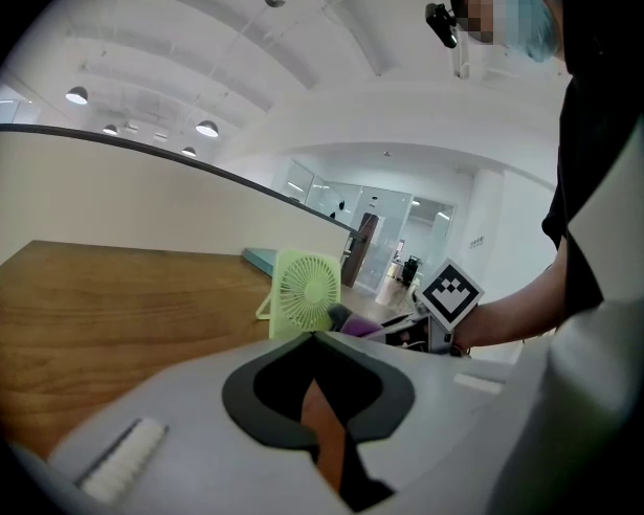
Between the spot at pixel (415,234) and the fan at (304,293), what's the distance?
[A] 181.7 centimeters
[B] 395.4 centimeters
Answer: B
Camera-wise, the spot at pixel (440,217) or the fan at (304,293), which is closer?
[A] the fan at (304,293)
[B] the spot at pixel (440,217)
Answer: A
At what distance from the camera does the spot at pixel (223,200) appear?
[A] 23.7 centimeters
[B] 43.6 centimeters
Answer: B
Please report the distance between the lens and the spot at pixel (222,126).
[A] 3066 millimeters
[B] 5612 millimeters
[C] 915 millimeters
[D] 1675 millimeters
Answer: A
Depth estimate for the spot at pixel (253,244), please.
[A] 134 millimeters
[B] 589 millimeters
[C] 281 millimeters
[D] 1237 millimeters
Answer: B
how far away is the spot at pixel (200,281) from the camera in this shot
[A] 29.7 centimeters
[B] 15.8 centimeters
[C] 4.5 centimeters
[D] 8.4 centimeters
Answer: A
